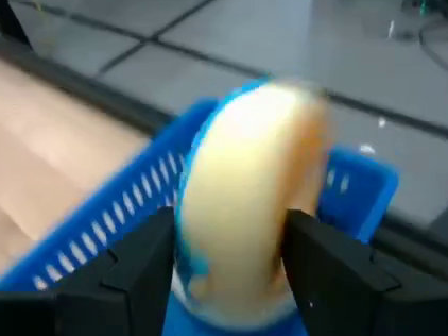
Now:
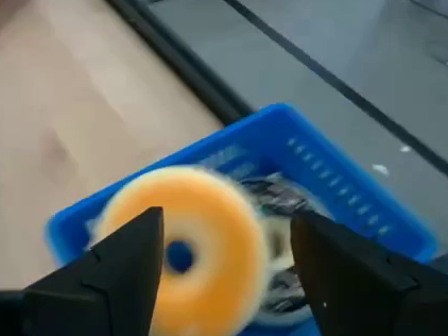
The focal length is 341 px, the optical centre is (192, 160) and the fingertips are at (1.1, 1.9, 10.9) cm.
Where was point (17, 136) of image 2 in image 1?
out of view
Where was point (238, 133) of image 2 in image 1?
[171, 140]
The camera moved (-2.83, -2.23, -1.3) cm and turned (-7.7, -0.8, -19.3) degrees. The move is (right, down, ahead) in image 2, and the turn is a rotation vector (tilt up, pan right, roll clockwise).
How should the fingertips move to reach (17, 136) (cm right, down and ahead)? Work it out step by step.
In image 1: out of view, so can't triangulate
Depth by eye ≈ 25.3 cm
Right of the camera = (x − centre x) × depth / focal length = (17 − 192) × 25.3 / 341 = -13.0 cm
Down from the camera = (y − centre y) × depth / focal length = (136 − 160) × 25.3 / 341 = -1.8 cm
Offset = (right, down, depth) − fingertips = (-13.0, -1.8, 25.3) − (1.1, 1.9, 10.9) = (-14.1, -3.7, 14.4) cm
Is that point where the fingertips would close? no
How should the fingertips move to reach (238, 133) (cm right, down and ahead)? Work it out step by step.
In image 1: (171, 140)
Lens distortion: small
Without the rotation = (171, 140) rotated by (7.7, 0.8, 19.3) degrees = (191, 89)
Parallax in x = 191 − 238 = -47 px
Pixels from centre = 191 − 192 = -1 px
Depth = (focal length × move right − pixels from centre × move ahead) / parallax = (341 × (-2.83) − (-1) × (-1.3)) / (-47) = (-965.03 − 1.3) / (-47) = -966.33 / (-47) = 20.6 cm
Right of the camera = (x − centre x) × depth / focal length = (238 − 192) × 20.6 / 341 = 2.8 cm
Down from the camera = (y − centre y) × depth / focal length = (133 − 160) × 20.6 / 341 = -1.6 cm
Offset = (right, down, depth) − fingertips = (2.8, -1.6, 20.6) − (1.1, 1.9, 10.9) = (1.7, -3.5, 9.7) cm
Is that point where the fingertips would close? no
